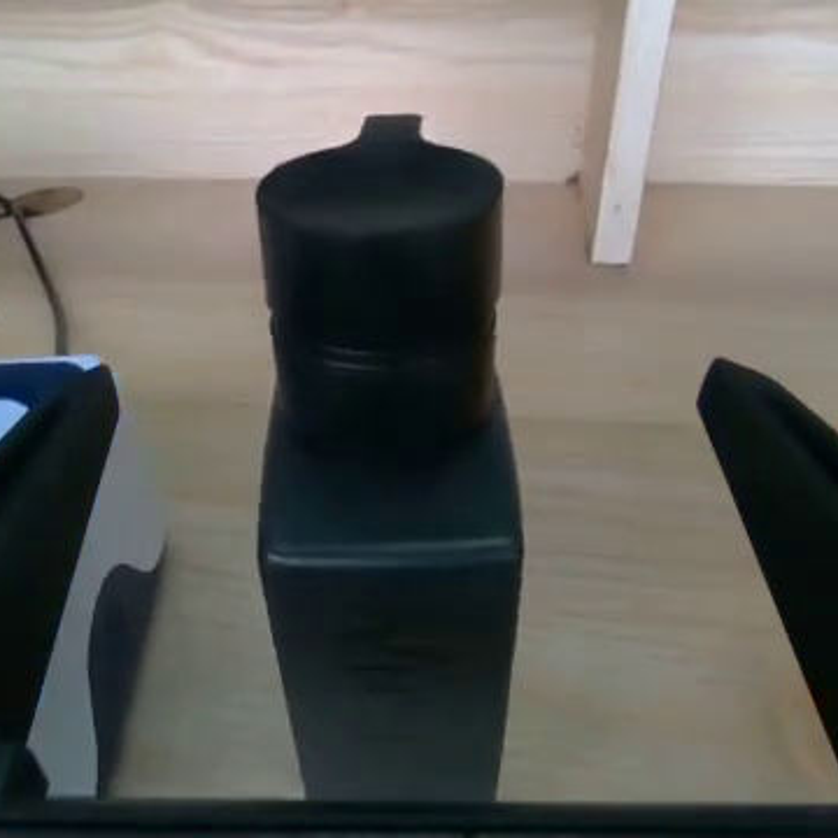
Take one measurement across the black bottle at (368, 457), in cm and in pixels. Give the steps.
True size: about 3.4 cm
Endpoints: (263, 458), (510, 457)
Size in pixels = sqrt((510 - 263)^2 + (458 - 457)^2) = 247 px
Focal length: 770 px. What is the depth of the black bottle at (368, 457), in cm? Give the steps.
Distance from the camera = focal length * true size / size in pixels = 770 * 3.4 / 247 = 10.6 cm
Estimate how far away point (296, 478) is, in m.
0.105
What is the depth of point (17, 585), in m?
0.086
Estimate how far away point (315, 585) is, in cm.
9.7
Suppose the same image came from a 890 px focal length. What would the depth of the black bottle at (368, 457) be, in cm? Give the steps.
Distance from the camera = focal length * true size / size in pixels = 890 * 3.4 / 247 = 12.3 cm
